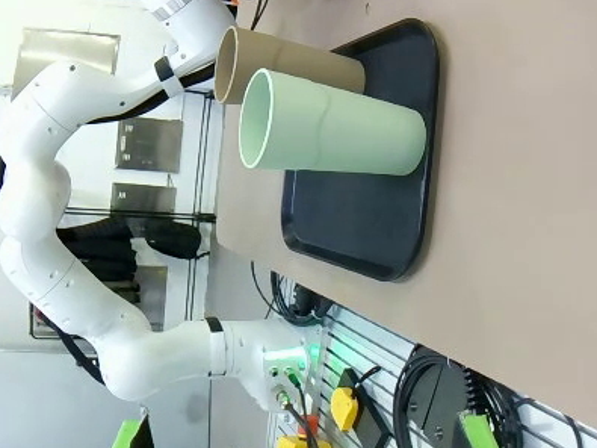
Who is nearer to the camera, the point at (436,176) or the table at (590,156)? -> table at (590,156)
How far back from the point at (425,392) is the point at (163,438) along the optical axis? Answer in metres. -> 3.581
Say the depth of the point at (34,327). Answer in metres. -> 3.989
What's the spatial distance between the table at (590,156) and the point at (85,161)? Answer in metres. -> 4.228
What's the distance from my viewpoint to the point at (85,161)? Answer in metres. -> 4.095
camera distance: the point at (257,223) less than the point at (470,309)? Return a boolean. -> False
